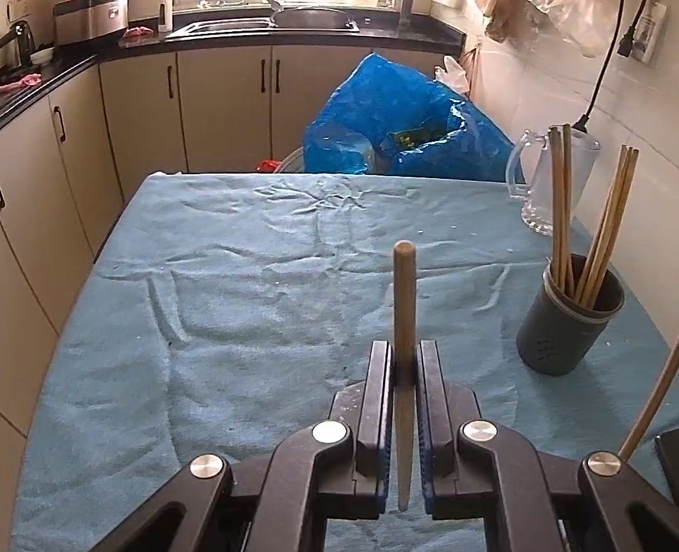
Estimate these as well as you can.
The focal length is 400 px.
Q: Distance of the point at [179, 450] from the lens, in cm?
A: 28.9 cm
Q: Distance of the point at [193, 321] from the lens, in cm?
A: 39.0 cm
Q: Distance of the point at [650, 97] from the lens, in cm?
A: 46.6 cm
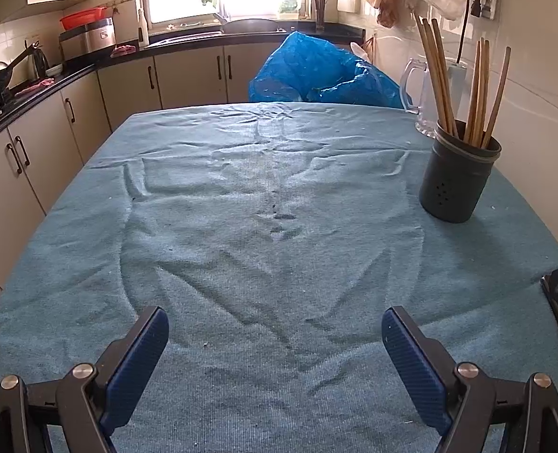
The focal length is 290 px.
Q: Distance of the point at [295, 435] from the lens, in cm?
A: 14.7 cm
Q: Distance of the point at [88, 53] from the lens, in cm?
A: 109.5 cm
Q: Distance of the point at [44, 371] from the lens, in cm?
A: 15.7 cm
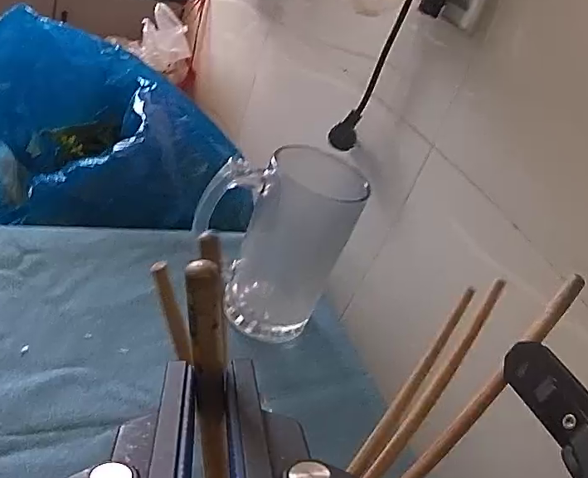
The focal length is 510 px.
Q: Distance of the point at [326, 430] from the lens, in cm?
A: 37.8 cm
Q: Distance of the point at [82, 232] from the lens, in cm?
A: 45.1 cm
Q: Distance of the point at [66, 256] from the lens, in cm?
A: 42.0 cm
